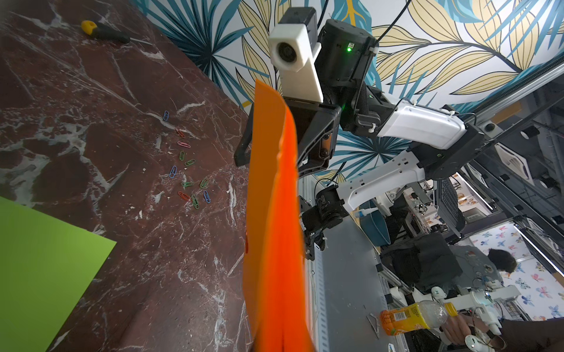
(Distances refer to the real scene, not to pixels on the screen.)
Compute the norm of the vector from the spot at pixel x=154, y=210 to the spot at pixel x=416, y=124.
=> About 0.462 m apart.
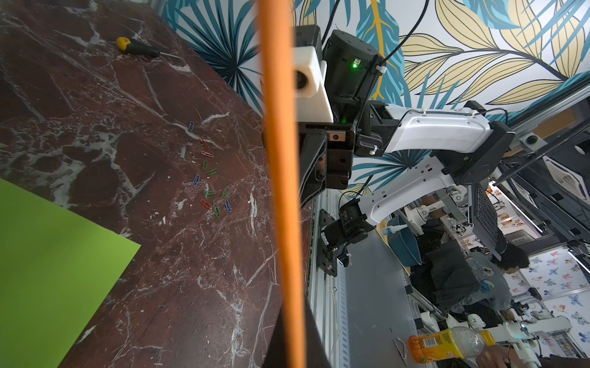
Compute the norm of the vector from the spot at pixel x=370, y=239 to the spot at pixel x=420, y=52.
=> About 0.616 m apart.
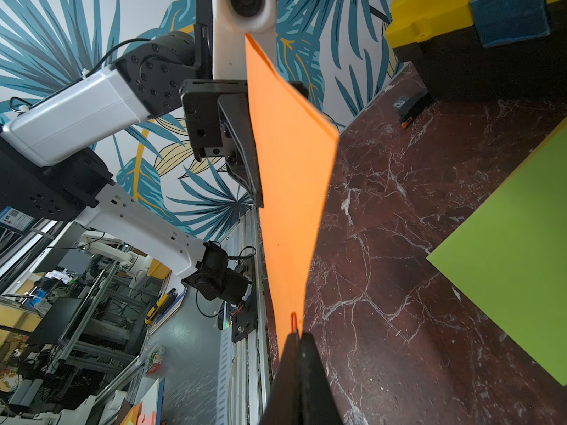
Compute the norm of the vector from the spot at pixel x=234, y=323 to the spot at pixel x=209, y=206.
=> About 0.394 m apart.
